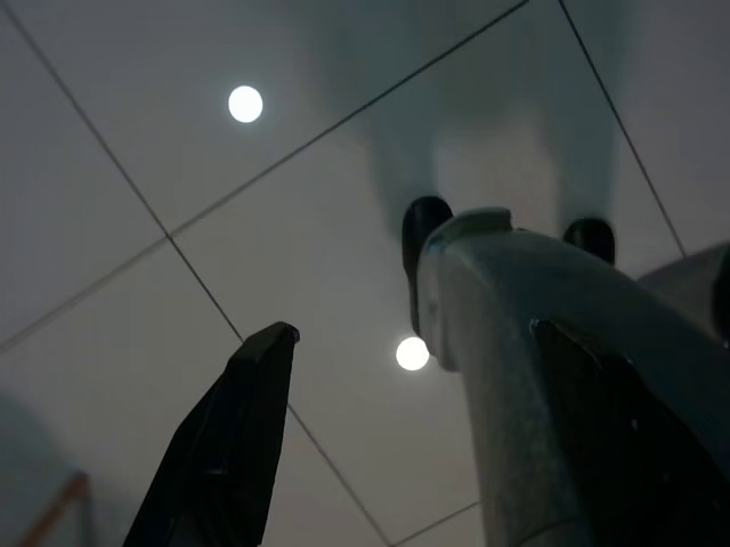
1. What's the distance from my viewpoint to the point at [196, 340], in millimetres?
632 millimeters
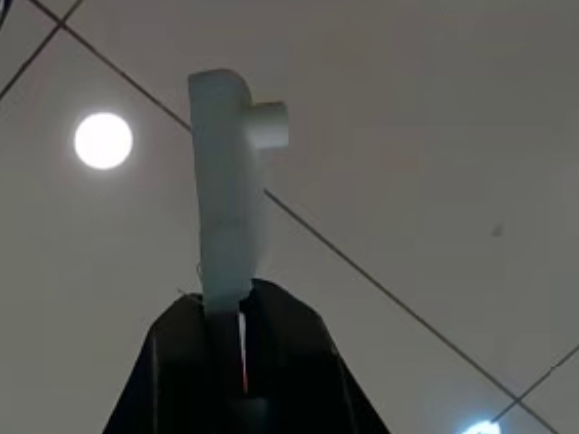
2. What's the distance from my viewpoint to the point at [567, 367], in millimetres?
841 millimeters
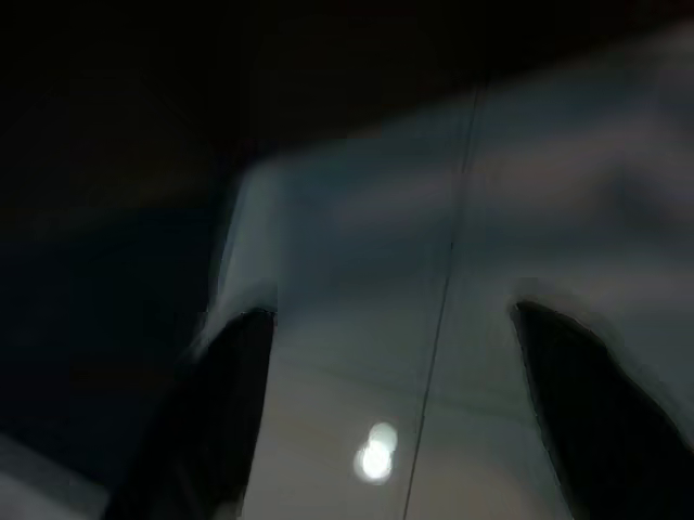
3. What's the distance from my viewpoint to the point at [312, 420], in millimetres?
815 millimeters
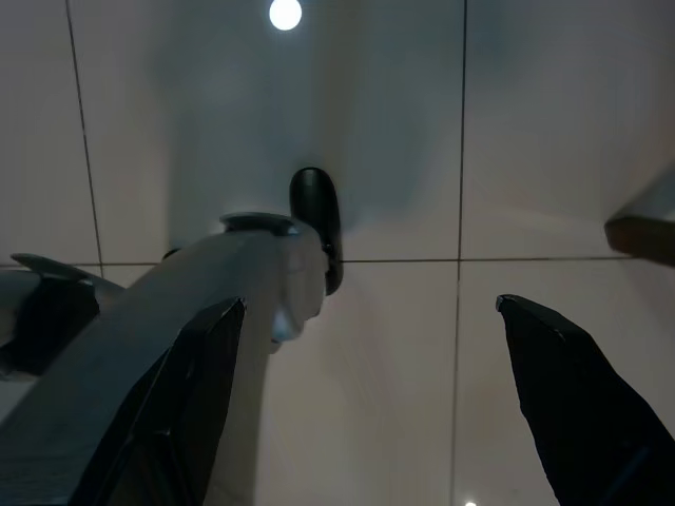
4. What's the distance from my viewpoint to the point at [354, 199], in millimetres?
611 millimeters
